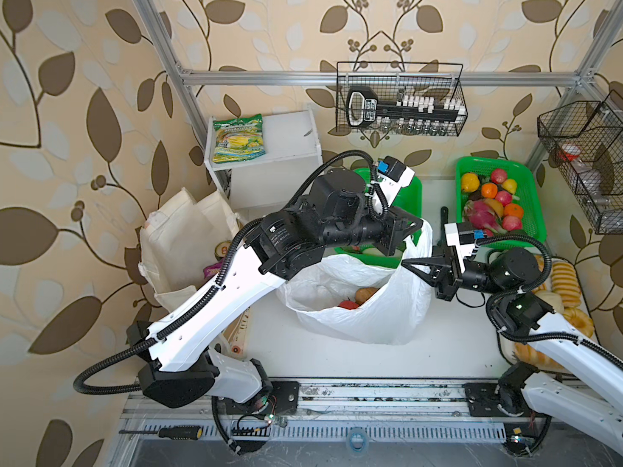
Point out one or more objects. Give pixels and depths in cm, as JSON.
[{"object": "yellow lemon", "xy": [470, 182], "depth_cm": 109.6}, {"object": "orange fruit", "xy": [489, 190], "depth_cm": 110.6}]
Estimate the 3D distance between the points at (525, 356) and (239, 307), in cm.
73.2
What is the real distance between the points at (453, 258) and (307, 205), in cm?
31.2
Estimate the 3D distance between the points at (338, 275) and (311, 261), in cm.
30.4
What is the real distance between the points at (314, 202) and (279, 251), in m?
0.078
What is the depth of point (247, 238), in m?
0.418
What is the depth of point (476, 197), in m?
1.118
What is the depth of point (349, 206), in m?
0.416
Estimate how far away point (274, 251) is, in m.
0.395
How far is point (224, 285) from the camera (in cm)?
39.8
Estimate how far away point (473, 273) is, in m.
0.579
